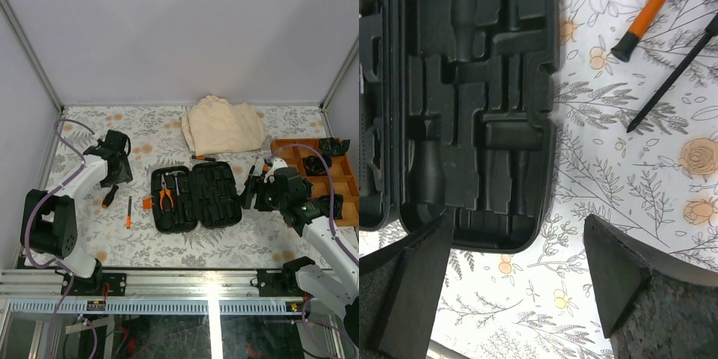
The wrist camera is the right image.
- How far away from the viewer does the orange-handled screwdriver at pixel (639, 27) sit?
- The orange-handled screwdriver at pixel (639, 27) sits about 21.0 cm away.
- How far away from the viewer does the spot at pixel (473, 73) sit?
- The spot at pixel (473, 73) sits about 25.3 cm away.
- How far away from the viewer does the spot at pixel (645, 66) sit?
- The spot at pixel (645, 66) sits about 22.1 cm away.
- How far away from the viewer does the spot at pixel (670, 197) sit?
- The spot at pixel (670, 197) sits about 22.3 cm away.
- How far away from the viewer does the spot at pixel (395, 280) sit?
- The spot at pixel (395, 280) sits about 7.9 cm away.
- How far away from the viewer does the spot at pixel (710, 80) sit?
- The spot at pixel (710, 80) sits about 21.0 cm away.
